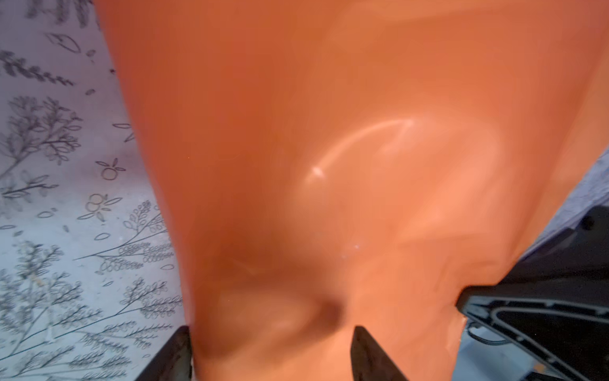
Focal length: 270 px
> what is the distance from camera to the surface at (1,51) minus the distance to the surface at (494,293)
-1.7 inches
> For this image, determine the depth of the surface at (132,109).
3.9 inches
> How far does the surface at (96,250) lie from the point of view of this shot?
4.6 inches
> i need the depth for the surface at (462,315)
5.3 inches
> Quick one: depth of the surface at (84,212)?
4.2 inches
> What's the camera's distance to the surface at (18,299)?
4.2 inches
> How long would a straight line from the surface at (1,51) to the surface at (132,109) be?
1.6 inches
